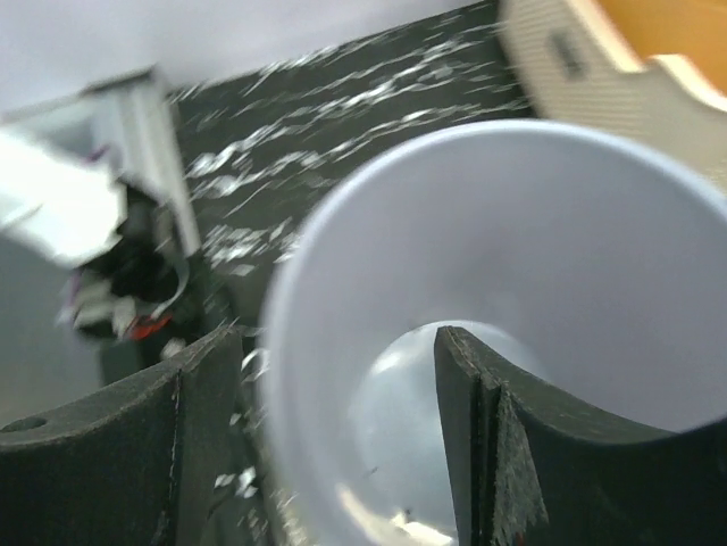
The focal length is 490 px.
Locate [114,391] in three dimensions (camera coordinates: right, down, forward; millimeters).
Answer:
(-47, 22, 91)

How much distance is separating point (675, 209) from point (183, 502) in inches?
10.24

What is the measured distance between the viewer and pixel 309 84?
63.3 cm

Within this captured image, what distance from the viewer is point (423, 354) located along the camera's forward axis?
19.15 inches

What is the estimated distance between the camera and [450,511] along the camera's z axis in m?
0.431

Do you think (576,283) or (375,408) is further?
(375,408)

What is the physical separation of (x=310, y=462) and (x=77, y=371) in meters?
0.377

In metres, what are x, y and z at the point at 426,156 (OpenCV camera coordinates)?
(0.034, -0.063, 0.267)

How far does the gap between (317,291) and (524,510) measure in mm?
210

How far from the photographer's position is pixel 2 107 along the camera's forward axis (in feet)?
2.015

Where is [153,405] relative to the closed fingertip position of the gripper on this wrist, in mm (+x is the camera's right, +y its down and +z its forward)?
(-28, 4, -66)

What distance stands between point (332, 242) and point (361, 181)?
36mm

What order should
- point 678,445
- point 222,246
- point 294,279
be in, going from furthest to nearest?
point 222,246
point 294,279
point 678,445

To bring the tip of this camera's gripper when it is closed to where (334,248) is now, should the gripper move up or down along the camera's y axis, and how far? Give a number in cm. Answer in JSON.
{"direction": "up", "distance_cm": 3.2}

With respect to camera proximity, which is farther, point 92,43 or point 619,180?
point 92,43

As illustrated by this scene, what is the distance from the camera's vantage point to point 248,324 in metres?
0.508

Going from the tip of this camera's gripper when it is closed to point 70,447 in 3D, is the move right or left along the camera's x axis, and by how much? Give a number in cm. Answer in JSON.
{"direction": "left", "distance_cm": 2.6}

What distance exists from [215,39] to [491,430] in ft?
2.191

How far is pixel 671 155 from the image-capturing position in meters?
0.416

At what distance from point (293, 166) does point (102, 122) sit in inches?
10.21

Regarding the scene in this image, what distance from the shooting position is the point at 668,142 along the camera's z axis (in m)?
0.409

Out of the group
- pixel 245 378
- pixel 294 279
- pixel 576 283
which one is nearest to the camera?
pixel 294 279

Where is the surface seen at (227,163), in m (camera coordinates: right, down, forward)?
(-0.163, -0.131, 0.590)

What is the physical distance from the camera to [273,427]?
0.712ft

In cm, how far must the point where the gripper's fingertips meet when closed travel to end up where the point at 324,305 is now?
14.2

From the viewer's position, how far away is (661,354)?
29.6 centimetres

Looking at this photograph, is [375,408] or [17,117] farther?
[17,117]
